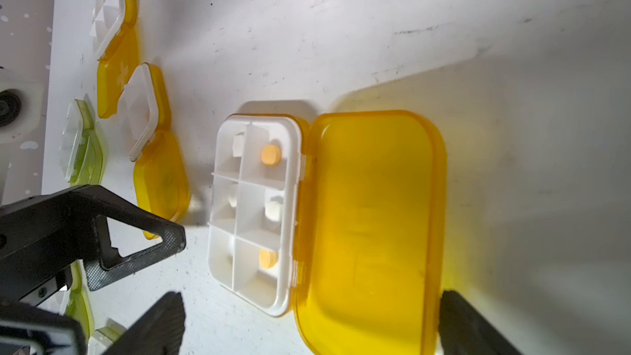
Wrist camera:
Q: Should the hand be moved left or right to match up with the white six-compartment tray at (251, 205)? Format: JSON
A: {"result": "left"}
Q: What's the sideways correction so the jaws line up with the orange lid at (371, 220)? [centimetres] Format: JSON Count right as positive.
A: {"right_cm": 2.5}
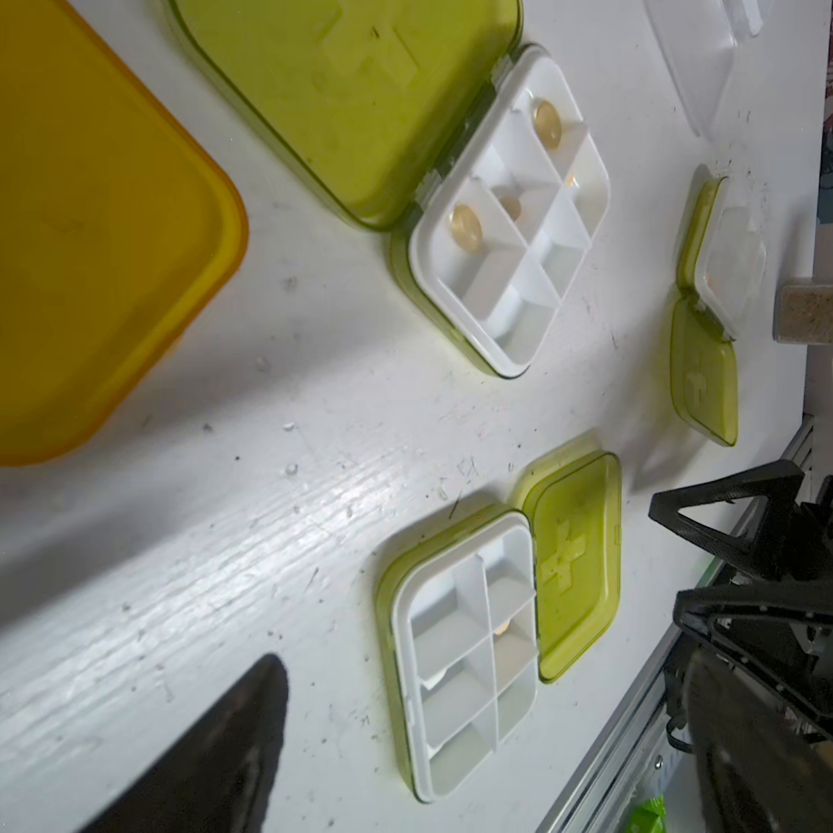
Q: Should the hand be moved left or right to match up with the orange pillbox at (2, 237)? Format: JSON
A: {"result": "left"}
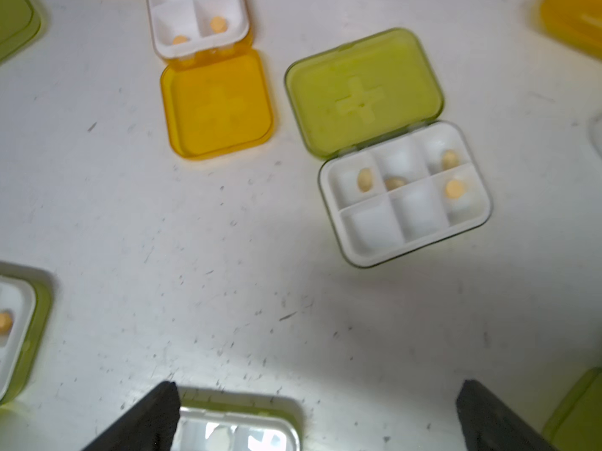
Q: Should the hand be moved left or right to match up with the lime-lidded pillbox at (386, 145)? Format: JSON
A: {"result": "right"}
